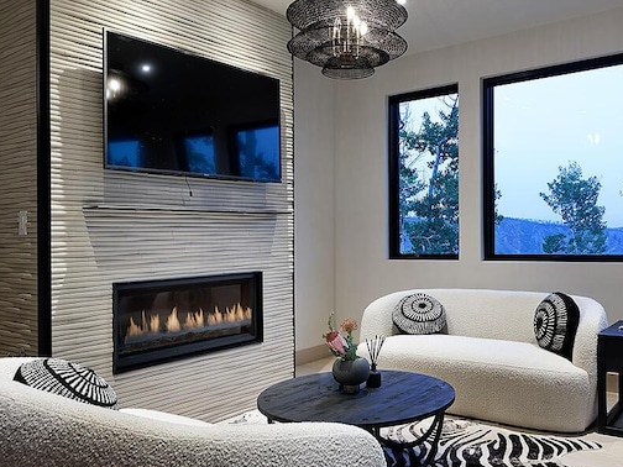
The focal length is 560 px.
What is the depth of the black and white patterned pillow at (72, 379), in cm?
177.4
